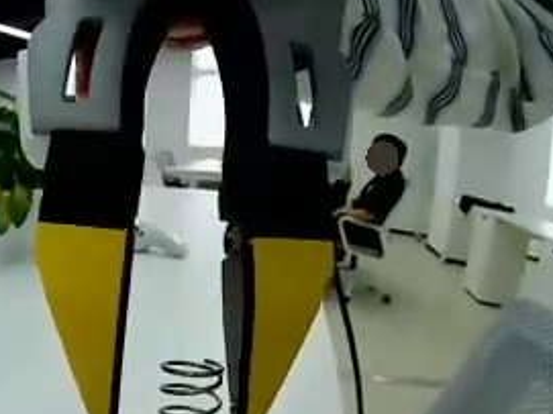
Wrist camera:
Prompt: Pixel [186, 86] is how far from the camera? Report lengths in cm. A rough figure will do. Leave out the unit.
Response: 545

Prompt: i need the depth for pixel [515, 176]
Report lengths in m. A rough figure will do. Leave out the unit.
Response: 4.28

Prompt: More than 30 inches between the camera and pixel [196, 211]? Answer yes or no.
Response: Yes

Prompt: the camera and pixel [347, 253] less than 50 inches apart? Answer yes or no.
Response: No

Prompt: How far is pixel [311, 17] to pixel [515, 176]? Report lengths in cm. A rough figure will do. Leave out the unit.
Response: 495

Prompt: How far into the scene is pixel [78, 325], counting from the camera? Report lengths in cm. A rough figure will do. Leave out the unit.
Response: 8

